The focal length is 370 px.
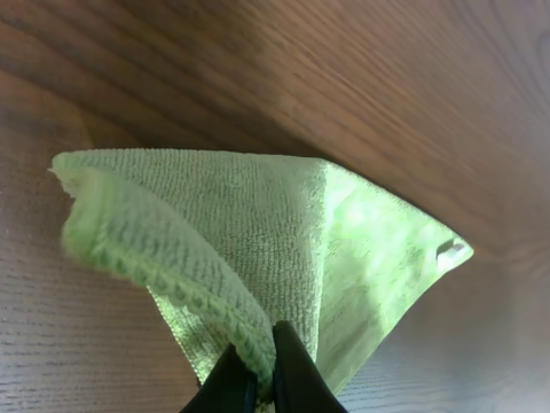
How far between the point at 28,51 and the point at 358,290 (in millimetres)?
236

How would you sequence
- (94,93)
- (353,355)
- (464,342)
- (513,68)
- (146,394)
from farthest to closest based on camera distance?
(464,342) → (513,68) → (353,355) → (146,394) → (94,93)

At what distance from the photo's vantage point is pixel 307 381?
63 mm

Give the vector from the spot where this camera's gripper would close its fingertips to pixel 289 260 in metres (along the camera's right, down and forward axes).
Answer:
(0.012, -0.004, 0.112)

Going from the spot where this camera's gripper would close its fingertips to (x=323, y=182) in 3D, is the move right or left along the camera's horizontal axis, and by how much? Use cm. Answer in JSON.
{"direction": "right", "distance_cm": 3.4}

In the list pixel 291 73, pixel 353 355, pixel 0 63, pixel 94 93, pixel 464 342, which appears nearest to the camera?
pixel 0 63

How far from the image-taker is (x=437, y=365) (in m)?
0.397

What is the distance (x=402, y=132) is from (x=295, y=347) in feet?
0.845

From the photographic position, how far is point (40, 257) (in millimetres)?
155

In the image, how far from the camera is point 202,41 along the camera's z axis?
185 millimetres

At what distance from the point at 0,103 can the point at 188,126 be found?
79mm

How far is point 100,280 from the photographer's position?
172 mm

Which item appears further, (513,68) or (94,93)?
(513,68)

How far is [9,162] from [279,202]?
12.5 centimetres

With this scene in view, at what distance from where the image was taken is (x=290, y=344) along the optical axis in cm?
7.7

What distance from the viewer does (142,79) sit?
6.70 inches

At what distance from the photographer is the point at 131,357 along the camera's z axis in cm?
18.7

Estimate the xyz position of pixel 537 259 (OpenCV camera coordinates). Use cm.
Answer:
(37.7, 7.7, 54.1)

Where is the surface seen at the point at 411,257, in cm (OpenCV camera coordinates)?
(11.2, 4.2, 30.7)

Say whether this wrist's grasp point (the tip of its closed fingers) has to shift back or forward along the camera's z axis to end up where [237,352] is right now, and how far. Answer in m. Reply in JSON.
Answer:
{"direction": "back", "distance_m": 0.022}

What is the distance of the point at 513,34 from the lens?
39.1 cm

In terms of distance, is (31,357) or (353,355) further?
(353,355)

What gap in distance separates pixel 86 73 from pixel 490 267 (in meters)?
0.458

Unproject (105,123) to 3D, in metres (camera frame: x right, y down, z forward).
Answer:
(-0.076, -0.037, 0.163)

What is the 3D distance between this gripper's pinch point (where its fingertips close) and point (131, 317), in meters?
0.114

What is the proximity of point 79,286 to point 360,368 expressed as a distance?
9.37 inches

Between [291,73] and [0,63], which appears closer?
[0,63]
